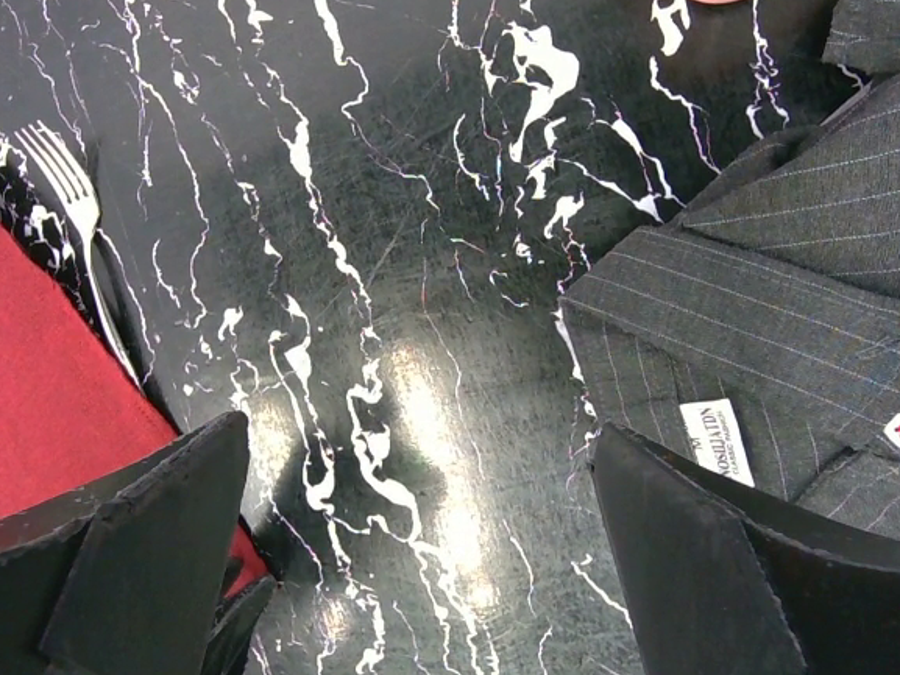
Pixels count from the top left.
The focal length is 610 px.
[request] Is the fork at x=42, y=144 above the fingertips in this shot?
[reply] Yes.
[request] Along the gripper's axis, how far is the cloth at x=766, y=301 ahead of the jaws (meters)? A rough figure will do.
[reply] That'd be 0.06 meters.
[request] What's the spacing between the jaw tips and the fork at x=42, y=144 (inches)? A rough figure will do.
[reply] 14 inches, roughly.
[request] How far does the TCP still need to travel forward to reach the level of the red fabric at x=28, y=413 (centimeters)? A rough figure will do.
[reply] Around 15 centimeters forward.
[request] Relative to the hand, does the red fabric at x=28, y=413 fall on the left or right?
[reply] From what I can see, left.
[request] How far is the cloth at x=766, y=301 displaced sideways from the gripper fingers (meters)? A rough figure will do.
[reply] I'd say 0.12 meters to the right.
